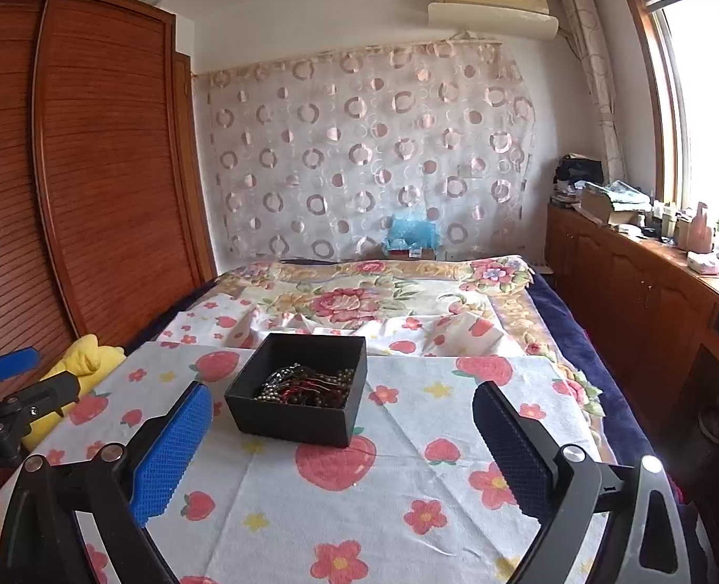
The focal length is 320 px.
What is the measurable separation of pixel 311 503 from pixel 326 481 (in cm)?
2.8

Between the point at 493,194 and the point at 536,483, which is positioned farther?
the point at 493,194

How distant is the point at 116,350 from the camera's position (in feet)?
2.176

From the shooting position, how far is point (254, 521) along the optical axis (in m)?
0.218

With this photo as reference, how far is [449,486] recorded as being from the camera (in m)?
0.245

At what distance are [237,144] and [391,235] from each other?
128.5 cm

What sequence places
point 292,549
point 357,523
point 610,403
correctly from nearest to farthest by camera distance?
1. point 292,549
2. point 357,523
3. point 610,403

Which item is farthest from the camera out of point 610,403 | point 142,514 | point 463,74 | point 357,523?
point 463,74

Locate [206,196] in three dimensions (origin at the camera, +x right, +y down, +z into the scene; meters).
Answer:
(-1.168, -0.741, 2.206)

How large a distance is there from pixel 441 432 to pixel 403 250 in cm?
181.3

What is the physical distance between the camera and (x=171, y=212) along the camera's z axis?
120.1cm

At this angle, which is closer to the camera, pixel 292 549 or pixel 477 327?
pixel 292 549

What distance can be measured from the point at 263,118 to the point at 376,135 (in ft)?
2.624

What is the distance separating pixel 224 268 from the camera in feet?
7.971

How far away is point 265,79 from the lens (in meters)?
1.823

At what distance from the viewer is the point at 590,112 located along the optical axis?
1.579 m

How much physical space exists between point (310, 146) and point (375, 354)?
1645mm

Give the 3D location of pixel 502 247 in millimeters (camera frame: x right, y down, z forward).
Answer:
(996, -310, 2074)

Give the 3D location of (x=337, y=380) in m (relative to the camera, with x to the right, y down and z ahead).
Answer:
(-0.025, 0.106, 0.375)

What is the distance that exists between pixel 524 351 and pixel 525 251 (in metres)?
1.471

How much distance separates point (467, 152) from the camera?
187.9 centimetres

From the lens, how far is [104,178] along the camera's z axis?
0.798m
